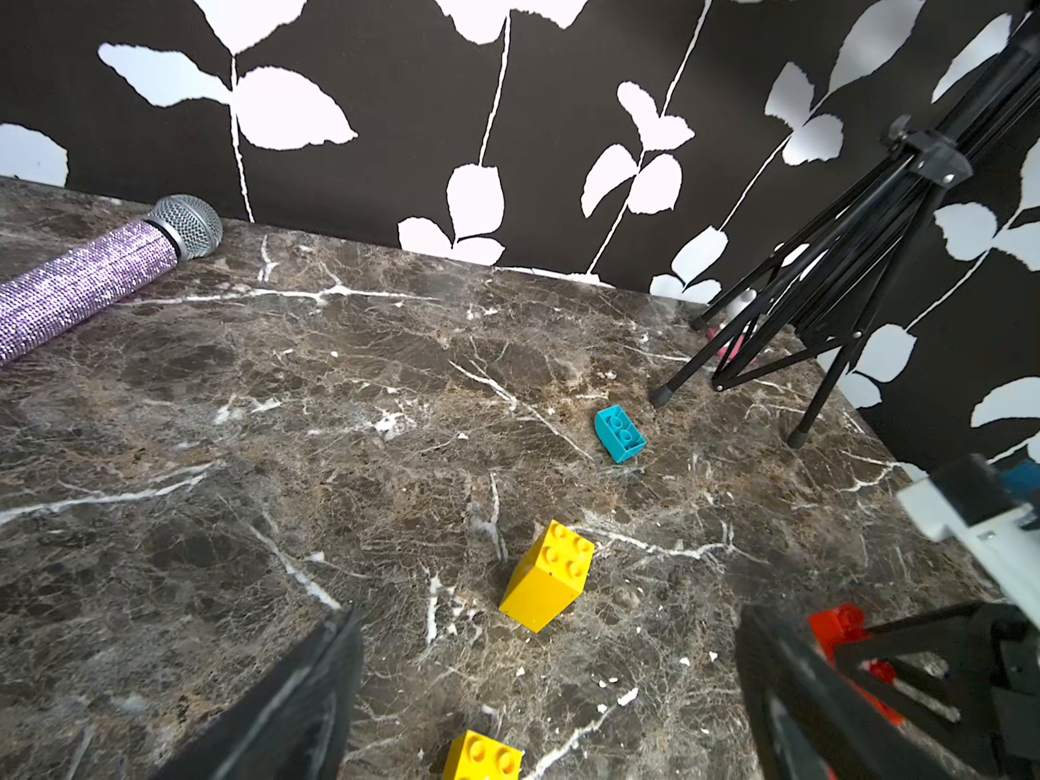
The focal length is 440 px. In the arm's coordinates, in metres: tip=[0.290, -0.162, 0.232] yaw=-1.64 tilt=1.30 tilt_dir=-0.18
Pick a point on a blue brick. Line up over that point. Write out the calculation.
Blue brick: pixel (624, 442)
Where the gripper would land: (397, 774)
Gap right in the picture ≈ 0.160 m
Gap up in the picture ≈ 0.237 m
Picture right, in the arm's axes = (cos(yaw), sin(yaw)) = (cos(-1.64), sin(-1.64)) = (-0.069, -0.998)
Picture up, in the arm's axes = (-sin(yaw), cos(yaw)) = (0.998, -0.069)
Move = gap right × picture right + gap up × picture up = 0.160 × (-0.069, -0.998) + 0.237 × (0.998, -0.069) = (0.225, -0.176) m
New position = tip + move = (0.290, -0.162) + (0.225, -0.176) = (0.515, -0.338) m
Length of the move = √(0.225² + (-0.176)²) = 0.286 m
Lined up before moving (within 0.02 m)? 0.286 ≥ 0.02, so no
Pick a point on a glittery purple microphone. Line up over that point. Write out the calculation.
Glittery purple microphone: pixel (95, 272)
Where the gripper would land: (397, 774)
Gap right in the picture ≈ -0.280 m
Gap up in the picture ≈ 0.245 m
Picture right, in the arm's axes = (cos(yaw), sin(yaw)) = (cos(-1.64), sin(-1.64)) = (-0.069, -0.998)
Picture up, in the arm's axes = (-sin(yaw), cos(yaw)) = (0.998, -0.069)
Move = gap right × picture right + gap up × picture up = -0.280 × (-0.069, -0.998) + 0.245 × (0.998, -0.069) = (0.264, 0.263) m
New position = tip + move = (0.290, -0.162) + (0.264, 0.263) = (0.554, 0.101) m
Length of the move = √(0.264² + 0.263²) = 0.373 m
Lined up before moving (within 0.02 m)? 0.373 ≥ 0.02, so no
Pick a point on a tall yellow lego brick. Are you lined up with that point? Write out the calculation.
Tall yellow lego brick: pixel (550, 575)
Where the gripper would land: (397, 774)
Gap right in the picture ≈ 0.059 m
Gap up in the picture ≈ 0.077 m
Picture right, in the arm's axes = (cos(yaw), sin(yaw)) = (cos(-1.64), sin(-1.64)) = (-0.069, -0.998)
Picture up, in the arm's axes = (-sin(yaw), cos(yaw)) = (0.998, -0.069)
Move = gap right × picture right + gap up × picture up = 0.059 × (-0.069, -0.998) + 0.077 × (0.998, -0.069) = (0.073, -0.064) m
New position = tip + move = (0.290, -0.162) + (0.073, -0.064) = (0.363, -0.226) m
Length of the move = √(0.073² + (-0.064)²) = 0.097 m
Lined up (within 0.02 m)? 0.097 ≥ 0.02, so no
